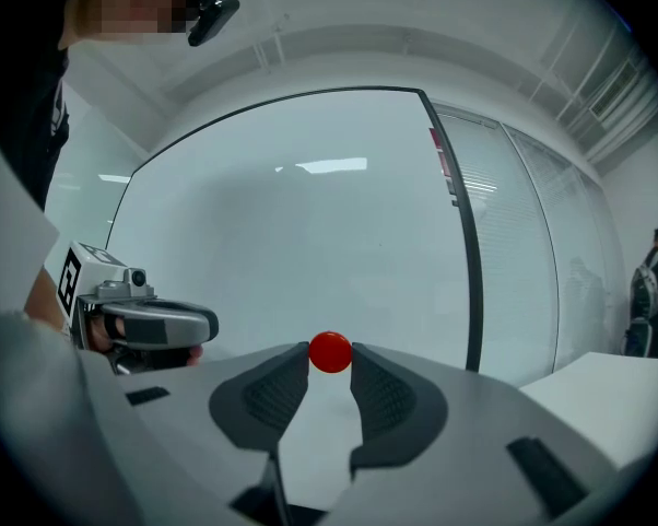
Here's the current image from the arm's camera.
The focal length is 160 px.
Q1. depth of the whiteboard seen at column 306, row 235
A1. 229mm

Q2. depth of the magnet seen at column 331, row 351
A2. 104mm

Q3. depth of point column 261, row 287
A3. 226mm

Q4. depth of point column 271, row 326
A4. 217mm

